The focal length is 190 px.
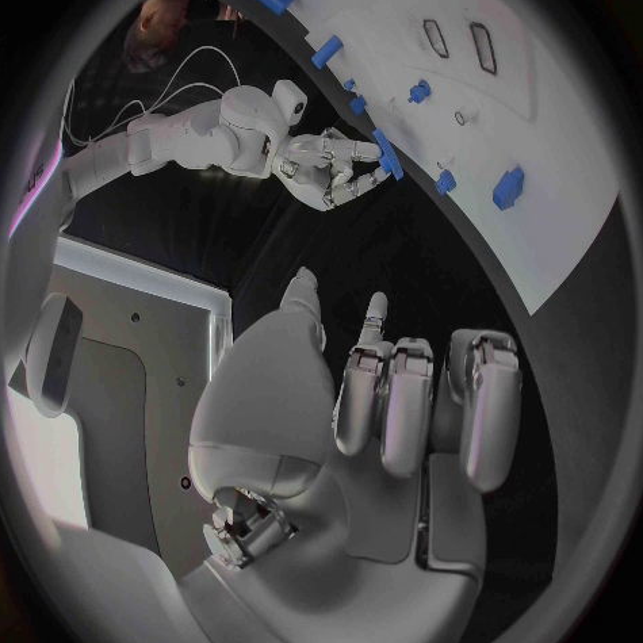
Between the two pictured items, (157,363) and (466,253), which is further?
(157,363)

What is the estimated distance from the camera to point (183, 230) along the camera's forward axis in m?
1.13

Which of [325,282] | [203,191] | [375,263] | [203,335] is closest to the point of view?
[375,263]

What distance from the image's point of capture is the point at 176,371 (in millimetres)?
1218

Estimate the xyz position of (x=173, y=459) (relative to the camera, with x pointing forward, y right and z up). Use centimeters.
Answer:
(94.5, -109.7, -82.5)

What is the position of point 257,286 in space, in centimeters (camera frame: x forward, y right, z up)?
(121.9, -44.1, 19.7)

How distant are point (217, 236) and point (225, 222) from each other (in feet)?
0.48

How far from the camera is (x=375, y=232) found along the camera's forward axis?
1.624 ft

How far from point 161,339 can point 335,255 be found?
1563mm

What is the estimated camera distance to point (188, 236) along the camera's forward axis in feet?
3.87

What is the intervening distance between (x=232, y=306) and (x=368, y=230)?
1.63 metres

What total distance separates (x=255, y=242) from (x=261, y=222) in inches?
7.45

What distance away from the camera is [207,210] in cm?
105.6

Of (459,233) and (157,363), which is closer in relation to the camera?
(459,233)

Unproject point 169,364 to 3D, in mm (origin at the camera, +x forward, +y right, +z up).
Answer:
(1200, -1260, -289)

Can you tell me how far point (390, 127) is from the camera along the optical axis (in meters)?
0.23

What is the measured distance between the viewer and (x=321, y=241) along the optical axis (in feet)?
2.38

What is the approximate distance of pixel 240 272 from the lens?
5.237 feet

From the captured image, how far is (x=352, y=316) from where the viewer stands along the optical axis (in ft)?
1.92

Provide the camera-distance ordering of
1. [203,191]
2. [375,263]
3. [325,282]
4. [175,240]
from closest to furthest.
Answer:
[375,263]
[325,282]
[203,191]
[175,240]

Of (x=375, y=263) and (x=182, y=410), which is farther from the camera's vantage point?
(x=182, y=410)

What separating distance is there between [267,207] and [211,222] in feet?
1.45

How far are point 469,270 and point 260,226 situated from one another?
1.33 m
